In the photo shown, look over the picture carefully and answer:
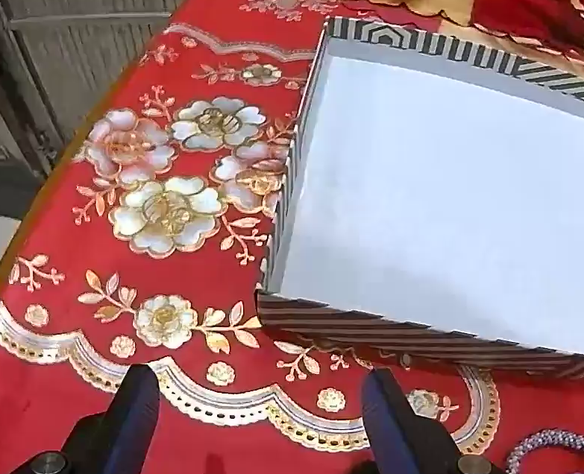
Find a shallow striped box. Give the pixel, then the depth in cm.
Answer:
(414,337), 18.6 cm

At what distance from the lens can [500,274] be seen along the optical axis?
23.4 centimetres

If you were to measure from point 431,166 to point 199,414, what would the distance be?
19.5 cm

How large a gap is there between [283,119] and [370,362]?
0.552 feet

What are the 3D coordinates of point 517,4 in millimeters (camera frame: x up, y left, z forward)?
(230, -222, 370)

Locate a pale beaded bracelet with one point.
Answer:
(559,453)

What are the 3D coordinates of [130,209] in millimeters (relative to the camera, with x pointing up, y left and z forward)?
(17, 92, 252)

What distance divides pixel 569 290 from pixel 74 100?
1135 millimetres

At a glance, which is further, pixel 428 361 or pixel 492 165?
pixel 492 165

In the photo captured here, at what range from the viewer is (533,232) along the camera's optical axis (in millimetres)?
250

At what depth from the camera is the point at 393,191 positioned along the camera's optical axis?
0.261 metres

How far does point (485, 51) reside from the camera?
0.300 meters

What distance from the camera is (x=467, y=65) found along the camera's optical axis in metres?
0.314

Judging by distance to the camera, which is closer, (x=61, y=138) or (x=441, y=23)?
(x=441, y=23)

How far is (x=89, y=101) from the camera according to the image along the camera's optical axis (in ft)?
3.377

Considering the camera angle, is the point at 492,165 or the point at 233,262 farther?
the point at 492,165

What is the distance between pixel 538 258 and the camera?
0.789ft

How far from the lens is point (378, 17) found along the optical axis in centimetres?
38.3

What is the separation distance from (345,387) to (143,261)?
0.122 m
